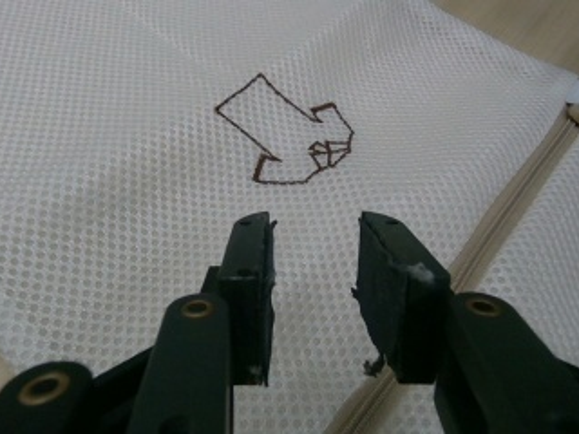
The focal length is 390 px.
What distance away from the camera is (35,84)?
190 mm

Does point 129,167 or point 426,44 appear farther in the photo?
point 426,44

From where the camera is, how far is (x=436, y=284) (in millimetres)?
69

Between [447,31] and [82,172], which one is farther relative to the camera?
[447,31]

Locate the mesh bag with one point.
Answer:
(82, 136)

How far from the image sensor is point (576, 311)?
0.168 metres

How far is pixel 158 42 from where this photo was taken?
21.5cm

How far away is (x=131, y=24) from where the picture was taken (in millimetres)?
219

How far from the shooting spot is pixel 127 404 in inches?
2.46

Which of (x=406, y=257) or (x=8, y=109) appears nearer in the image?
(x=406, y=257)

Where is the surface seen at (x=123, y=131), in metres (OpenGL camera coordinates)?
(-0.077, 0.040, -0.181)

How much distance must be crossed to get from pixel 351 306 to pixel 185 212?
8.0 cm

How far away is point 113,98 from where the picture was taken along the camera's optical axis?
19.2 cm

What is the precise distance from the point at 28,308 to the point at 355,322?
121 millimetres

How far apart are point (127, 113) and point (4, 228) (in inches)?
2.92

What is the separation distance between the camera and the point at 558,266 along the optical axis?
17.4 cm

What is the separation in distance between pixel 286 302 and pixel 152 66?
14.4 centimetres

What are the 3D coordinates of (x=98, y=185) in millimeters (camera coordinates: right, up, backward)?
(-81, 13, -164)
